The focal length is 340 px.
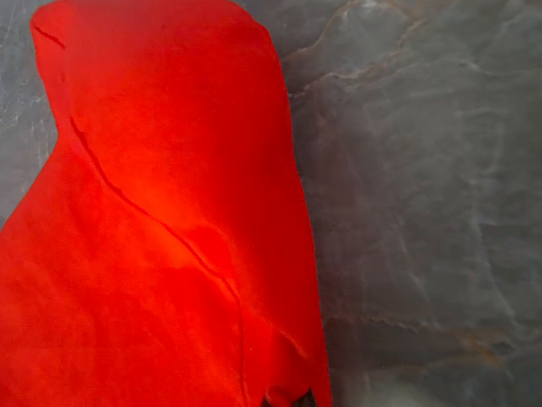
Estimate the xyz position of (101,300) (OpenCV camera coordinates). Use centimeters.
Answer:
(-6.9, 3.7, 14.3)

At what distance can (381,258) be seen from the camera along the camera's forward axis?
0.351 feet

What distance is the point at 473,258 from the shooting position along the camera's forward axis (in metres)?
0.092

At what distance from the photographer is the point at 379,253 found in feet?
0.352

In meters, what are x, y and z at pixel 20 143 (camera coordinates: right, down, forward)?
(-0.206, -0.046, 0.293)

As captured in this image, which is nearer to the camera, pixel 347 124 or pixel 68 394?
pixel 347 124

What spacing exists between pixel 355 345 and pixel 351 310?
0.42 inches

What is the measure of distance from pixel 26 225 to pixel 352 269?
0.147 m

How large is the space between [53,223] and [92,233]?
22mm

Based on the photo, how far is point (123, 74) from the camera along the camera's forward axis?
11.1 centimetres

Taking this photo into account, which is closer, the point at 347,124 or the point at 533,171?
the point at 533,171

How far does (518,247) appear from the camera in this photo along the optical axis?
86 millimetres

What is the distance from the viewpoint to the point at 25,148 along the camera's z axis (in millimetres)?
287

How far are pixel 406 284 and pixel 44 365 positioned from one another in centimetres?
15.0

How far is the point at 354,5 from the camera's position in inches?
4.56

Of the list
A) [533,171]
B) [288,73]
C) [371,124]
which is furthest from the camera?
[288,73]

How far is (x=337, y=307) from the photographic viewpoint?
11.5 centimetres
